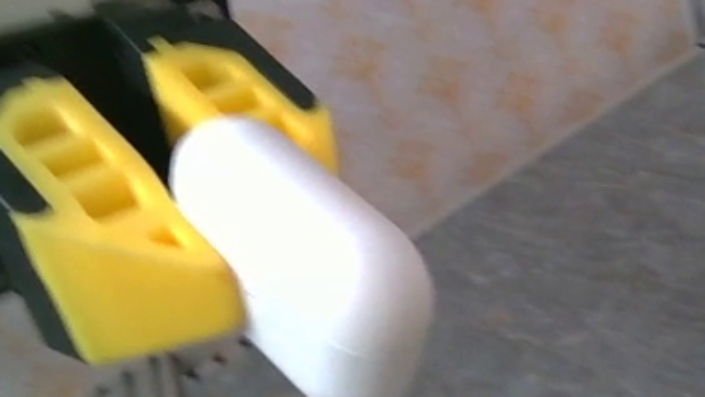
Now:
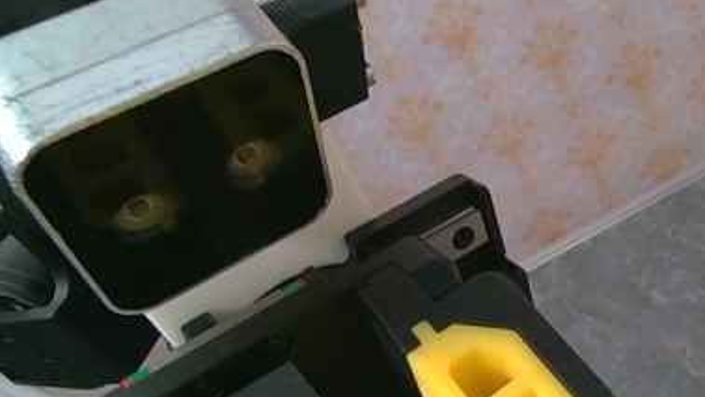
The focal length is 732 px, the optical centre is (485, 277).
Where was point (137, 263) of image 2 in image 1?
moved
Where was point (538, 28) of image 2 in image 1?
[345, 43]
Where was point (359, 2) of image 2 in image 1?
out of view
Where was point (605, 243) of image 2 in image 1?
[428, 240]
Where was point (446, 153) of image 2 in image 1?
hidden
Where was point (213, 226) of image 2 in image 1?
moved
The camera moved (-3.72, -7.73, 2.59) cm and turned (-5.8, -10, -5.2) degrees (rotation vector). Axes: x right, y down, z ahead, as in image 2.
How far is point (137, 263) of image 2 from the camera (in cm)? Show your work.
Match in image 1: it moved, so can't triangulate
Depth ≈ 11.3 cm
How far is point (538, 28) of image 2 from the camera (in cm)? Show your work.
Match in image 1: (345, 43)
Lens distortion: small
Without the rotation = (345, 43) rotated by (5.8, 10, 5.2) degrees = (497, -44)
Parallax in y = -44 - 28 = -72 px
Pixels from centre = -44 - 277 = -321 px
Depth = (focal length · move down - pixels from centre · move ahead) / parallax = (732 · (-7.73) - (-321) · 2.59) / (-72) = (-5658.36 - (-831.39)) / (-72) = -4826.97 / (-72) = 67.0 cm
